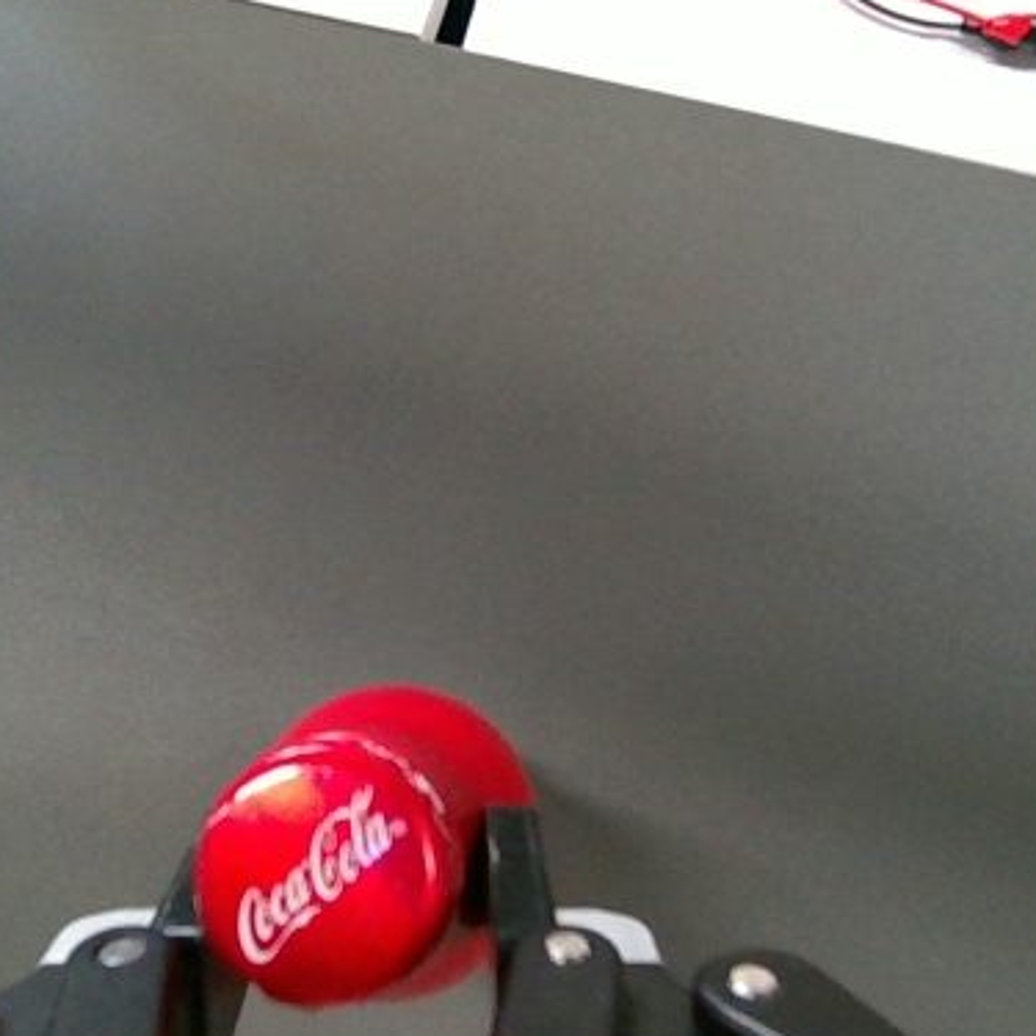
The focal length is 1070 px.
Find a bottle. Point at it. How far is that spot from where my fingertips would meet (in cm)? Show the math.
Where the fingertips would meet: pixel (357, 864), depth ≈ 15.5 cm
Bottle: pixel (335, 849), depth ≈ 11.3 cm
Ahead = object depth - fingertip depth = 11.3 - 15.5 = -4.2 cm
Right of the fingertips ≈ 0.0 cm
Down from the fingertips ≈ -1.6 cm
Total distance = sqrt(ahead^2 + right^2 + down^2) = sqrt((-4.2)^2 + 0.0^2 + (-1.6)^2) = 4.5 cm
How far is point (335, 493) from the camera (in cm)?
31.0
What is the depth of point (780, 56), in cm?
35.1
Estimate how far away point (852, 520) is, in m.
0.30
